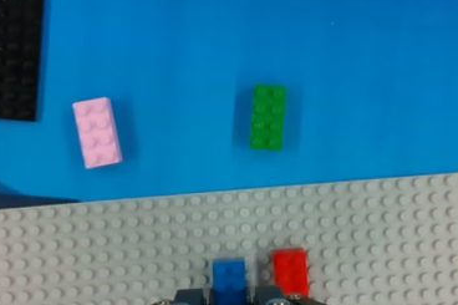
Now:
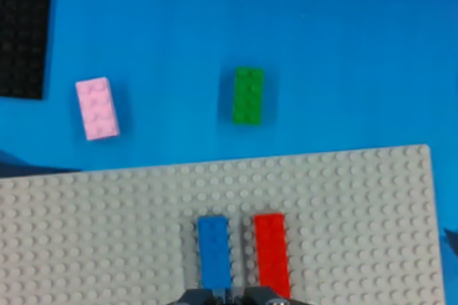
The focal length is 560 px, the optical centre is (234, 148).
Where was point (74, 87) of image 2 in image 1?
[70, 108]
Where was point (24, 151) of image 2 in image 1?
[15, 179]
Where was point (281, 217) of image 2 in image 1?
[303, 253]
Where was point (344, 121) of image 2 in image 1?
[375, 146]
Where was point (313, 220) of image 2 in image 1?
[339, 258]
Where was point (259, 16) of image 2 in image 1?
[280, 26]
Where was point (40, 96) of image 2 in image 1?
[33, 117]
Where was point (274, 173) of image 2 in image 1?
[296, 204]
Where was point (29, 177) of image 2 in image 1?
[21, 208]
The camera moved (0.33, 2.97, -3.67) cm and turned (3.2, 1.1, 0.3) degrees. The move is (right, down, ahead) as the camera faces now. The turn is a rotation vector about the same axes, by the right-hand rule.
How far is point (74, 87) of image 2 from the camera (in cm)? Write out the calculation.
In image 1: (70, 108)
Lens distortion: small
Corrected for the turn = (70, 108) rotated by (-3.2, -1.1, -0.3) degrees = (59, 140)
Disparity in y = 140 − 87 = 53 px
Pixels from centre = 140 − 148 = -8 px
Depth = (focal length × move down − pixels from centre × move ahead) / disparity = (560 × 2.97 − (-8) × (-3.67)) / 53 = (1663.2 − 29.36) / 53 = 1633.84 / 53 = 30.8 cm
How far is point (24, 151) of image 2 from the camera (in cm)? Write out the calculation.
In image 1: (15, 179)
Lens distortion: small
Corrected for the turn = (15, 179) rotated by (-3.2, -1.1, -0.3) degrees = (2, 212)
Disparity in y = 212 − 151 = 61 px
Pixels from centre = 212 − 148 = 64 px
Depth = (focal length × move down − pixels from centre × move ahead) / disparity = (560 × 2.97 − 64 × (-3.67)) / 61 = (1663.2 − (-234.88)) / 61 = 1898.08 / 61 = 31.1 cm
